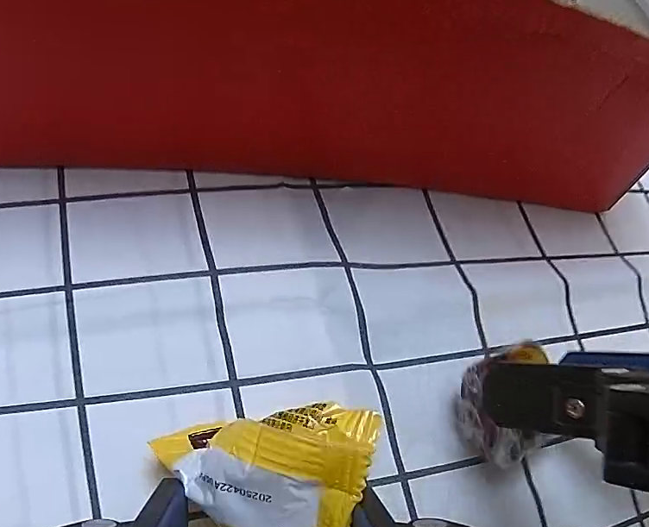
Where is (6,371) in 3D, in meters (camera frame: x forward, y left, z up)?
(0.179, 0.097, -0.031)

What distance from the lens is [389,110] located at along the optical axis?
22.1 centimetres

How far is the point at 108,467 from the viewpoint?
0.568 ft

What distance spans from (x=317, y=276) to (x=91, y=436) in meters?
0.096

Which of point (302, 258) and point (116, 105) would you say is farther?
point (302, 258)

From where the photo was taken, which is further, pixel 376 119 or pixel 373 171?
pixel 373 171

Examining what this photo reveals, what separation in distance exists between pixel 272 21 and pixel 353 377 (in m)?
0.116

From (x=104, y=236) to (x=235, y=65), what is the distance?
0.074 metres

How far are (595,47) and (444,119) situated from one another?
6.1 centimetres

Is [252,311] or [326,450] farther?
[252,311]

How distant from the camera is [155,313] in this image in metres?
0.204

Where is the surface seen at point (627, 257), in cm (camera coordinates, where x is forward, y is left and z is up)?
(29.0, -14.7, 0.6)

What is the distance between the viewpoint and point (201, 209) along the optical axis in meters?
0.231

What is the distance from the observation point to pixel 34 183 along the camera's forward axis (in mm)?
218

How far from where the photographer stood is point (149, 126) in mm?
214

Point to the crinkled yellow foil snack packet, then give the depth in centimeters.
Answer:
(281, 486), 13.8 centimeters

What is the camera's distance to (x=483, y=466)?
0.686ft

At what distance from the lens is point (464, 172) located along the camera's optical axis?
258 mm
